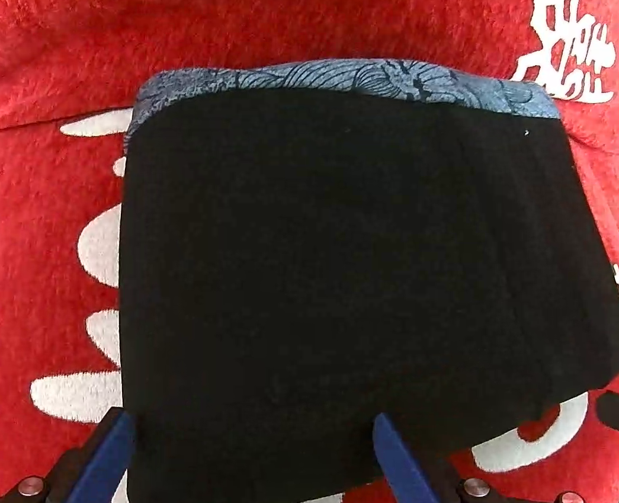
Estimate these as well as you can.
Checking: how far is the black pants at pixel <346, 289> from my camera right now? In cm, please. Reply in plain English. 14.5cm.
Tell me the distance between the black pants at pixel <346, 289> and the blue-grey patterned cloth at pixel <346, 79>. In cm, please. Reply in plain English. I get 10.2cm.
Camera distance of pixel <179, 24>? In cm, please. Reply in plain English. Depth: 19.2cm.
